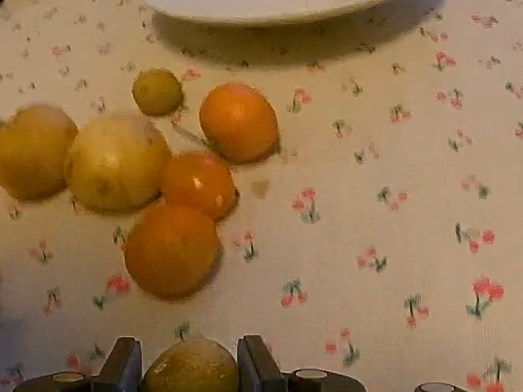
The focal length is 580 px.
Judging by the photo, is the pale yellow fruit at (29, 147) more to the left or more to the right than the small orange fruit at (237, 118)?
left
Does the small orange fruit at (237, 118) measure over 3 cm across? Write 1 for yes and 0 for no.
1
